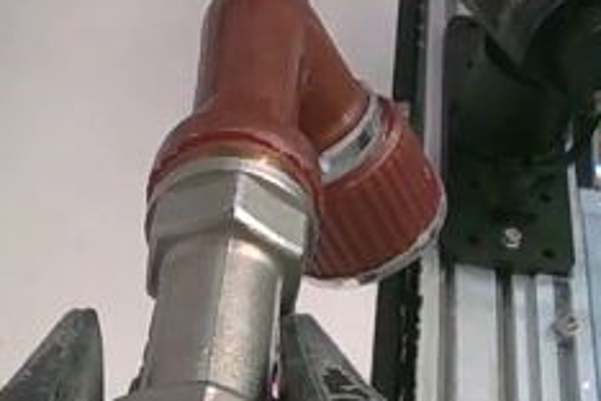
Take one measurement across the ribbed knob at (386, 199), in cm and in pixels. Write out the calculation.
Physical size ≈ 3.4 cm
Edge pixels: (334, 278), (421, 148)
Size in pixels = √((421 − 334)² + (278 − 148)²) = 156 px
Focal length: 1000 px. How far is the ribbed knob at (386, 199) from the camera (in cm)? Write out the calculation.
Depth = focal length × physical size ÷ size in pixels = 1000 × 3.4 ÷ 156 = 21.8 cm
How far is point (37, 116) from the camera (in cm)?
57.6
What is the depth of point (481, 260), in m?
0.526
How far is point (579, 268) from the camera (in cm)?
53.3
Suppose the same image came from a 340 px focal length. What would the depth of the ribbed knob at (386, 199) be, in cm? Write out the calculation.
Depth = focal length × physical size ÷ size in pixels = 340 × 3.4 ÷ 156 = 7.4 cm
